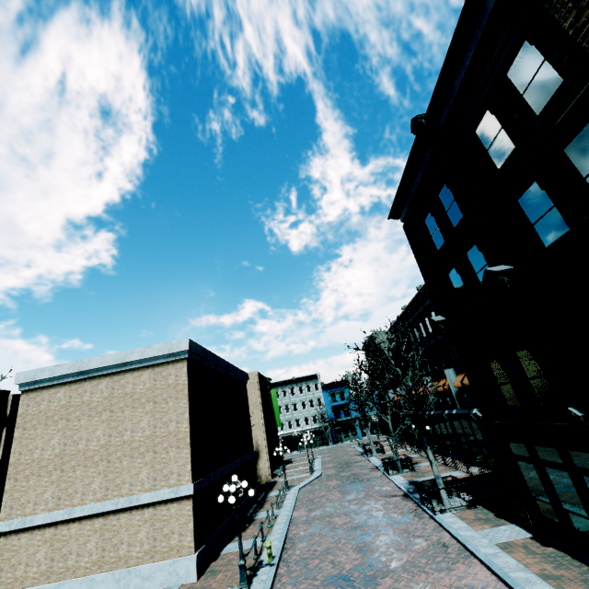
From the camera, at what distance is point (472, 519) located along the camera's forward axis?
42.3ft

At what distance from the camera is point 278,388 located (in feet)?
200

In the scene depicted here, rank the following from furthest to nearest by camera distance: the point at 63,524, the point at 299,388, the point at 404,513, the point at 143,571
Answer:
the point at 299,388, the point at 404,513, the point at 63,524, the point at 143,571

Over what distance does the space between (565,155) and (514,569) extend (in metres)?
11.8

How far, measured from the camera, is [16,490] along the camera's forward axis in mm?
14195

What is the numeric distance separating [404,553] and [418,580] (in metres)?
2.00

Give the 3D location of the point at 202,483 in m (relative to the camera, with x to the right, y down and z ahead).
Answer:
(-4.58, 9.37, 14.59)

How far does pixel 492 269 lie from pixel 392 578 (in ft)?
35.5

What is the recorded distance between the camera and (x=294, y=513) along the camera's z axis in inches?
750

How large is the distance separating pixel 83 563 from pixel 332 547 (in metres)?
11.0

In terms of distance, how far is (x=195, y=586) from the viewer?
1186cm

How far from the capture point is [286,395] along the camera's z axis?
6022cm

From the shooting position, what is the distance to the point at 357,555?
39.4 feet

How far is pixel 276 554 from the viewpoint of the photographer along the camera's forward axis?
13.2 m

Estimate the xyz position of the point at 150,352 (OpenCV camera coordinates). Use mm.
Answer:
(-7848, 3134, 16047)

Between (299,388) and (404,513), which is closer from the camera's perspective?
(404,513)

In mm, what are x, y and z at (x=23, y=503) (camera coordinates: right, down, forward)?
(-12848, 9925, 13961)

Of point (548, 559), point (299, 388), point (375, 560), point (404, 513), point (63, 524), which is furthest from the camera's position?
point (299, 388)

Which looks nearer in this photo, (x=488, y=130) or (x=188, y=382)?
(x=488, y=130)

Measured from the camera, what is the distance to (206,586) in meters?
11.7

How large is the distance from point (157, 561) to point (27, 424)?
9.70 m

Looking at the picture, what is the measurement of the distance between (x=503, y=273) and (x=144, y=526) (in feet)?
57.9

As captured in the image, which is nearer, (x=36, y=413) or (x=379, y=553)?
(x=379, y=553)
